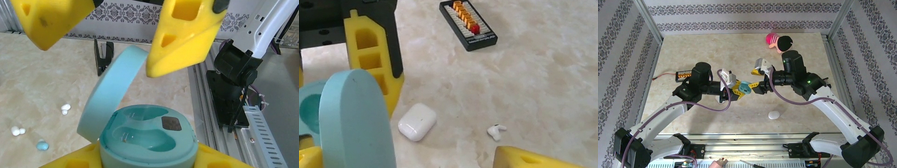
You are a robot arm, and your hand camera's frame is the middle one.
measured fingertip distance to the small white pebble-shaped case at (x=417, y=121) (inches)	12.6
